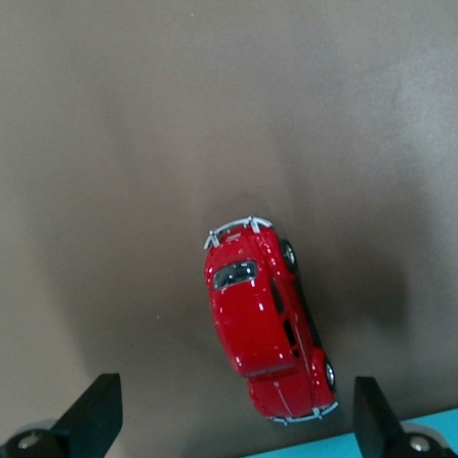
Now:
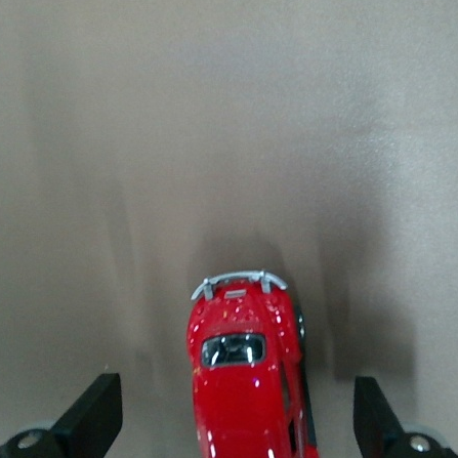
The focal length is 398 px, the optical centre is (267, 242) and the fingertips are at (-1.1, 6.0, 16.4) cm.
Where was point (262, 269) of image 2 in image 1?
[250, 215]
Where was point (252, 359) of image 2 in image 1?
[248, 278]
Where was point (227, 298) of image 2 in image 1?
[228, 241]
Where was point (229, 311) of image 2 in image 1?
[229, 250]
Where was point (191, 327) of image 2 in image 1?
[206, 268]
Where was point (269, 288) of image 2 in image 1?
[258, 228]
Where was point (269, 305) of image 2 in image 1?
[259, 240]
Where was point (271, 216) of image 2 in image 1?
[252, 176]
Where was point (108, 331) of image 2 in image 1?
[155, 290]
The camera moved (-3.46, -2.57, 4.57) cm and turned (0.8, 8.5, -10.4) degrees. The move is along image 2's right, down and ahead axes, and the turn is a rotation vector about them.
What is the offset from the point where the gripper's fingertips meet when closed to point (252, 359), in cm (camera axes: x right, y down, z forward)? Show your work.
In image 1: (248, 278)
Lens distortion: small
Without the rotation = (248, 278) rotated by (-0.8, -8.5, 10.4) degrees = (181, 275)
Shift in y = 275 - 359 = -84 px
Pixels from centre = 275 - 242 = 33 px
Depth = (focal length × move down - pixels from centre × move ahead) / shift = (398 × (-2.57) - 33 × 4.57) / (-84) = (-1022.86 - 150.81) / (-84) = -1173.67 / (-84) = 14.0 cm
Right of the camera = (x - centre x) × depth / focal length = (252 - 267) × 14.0 / 398 = -0.5 cm
Down from the camera = (y - centre y) × depth / focal length = (359 - 242) × 14.0 / 398 = 4.1 cm
From the fingertips = (right, down, depth) - fingertips = (-0.5, 4.1, 14.0) - (-1.1, 6.0, 16.4) = (0.6, -1.9, -2.4) cm
Between the fingers? no
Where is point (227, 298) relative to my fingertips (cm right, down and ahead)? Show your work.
In image 1: (228, 241)
Lens distortion: small
Without the rotation = (228, 241) rotated by (-0.8, -8.5, 10.4) degrees = (168, 234)
Shift in y = 234 - 298 = -64 px
Pixels from centre = 234 - 242 = -8 px
Depth = (focal length × move down - pixels from centre × move ahead) / shift = (398 × (-2.57) - (-8) × 4.57) / (-64) = (-1022.86 - (-36.56)) / (-64) = -986.3 / (-64) = 15.4 cm
Right of the camera = (x - centre x) × depth / focal length = (227 - 267) × 15.4 / 398 = -1.5 cm
Down from the camera = (y - centre y) × depth / focal length = (298 - 242) × 15.4 / 398 = 2.2 cm
From the fingertips = (right, down, depth) - fingertips = (-1.5, 2.2, 15.4) - (-1.1, 6.0, 16.4) = (-0.4, -3.8, -1.0) cm
Between the fingers? no
